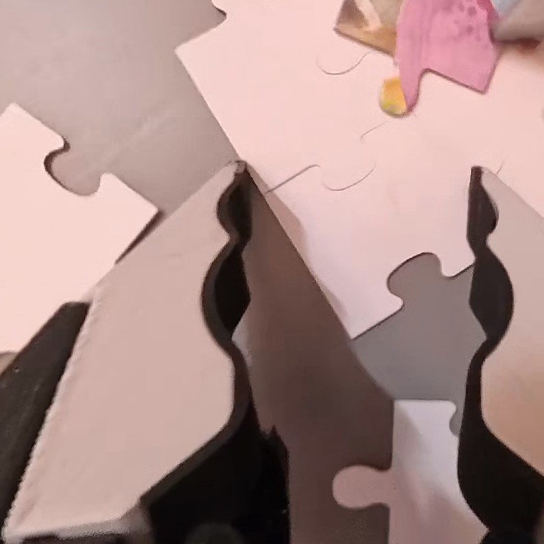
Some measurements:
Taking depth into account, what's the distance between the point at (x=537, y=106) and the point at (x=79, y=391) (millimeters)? about 134 millimeters
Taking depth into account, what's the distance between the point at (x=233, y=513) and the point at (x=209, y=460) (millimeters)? about 12 millimeters
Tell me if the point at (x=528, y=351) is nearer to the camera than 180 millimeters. yes
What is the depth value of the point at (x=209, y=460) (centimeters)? about 7.2 centimeters
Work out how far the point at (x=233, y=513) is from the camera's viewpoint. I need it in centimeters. about 7.9 centimeters
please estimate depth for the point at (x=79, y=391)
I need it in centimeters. about 8.3 centimeters
